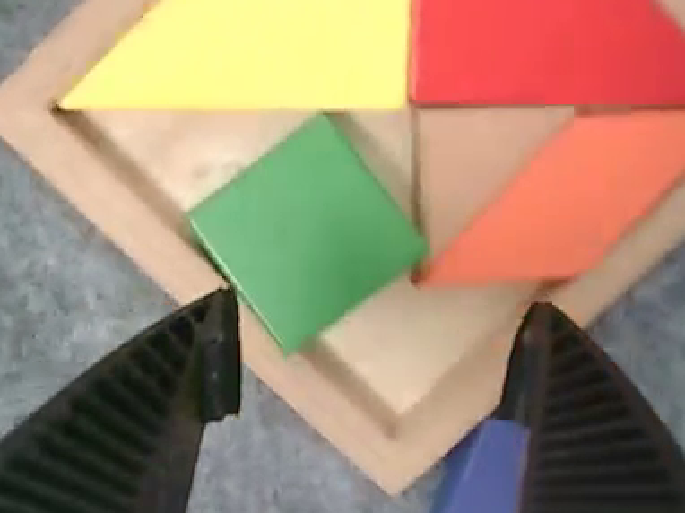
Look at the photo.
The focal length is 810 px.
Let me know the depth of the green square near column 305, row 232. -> 167 mm
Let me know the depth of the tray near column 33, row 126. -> 156 mm
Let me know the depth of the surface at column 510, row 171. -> 171 mm
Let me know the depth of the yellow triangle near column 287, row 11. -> 155 mm
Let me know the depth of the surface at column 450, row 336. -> 183 mm
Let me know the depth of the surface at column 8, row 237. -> 171 mm
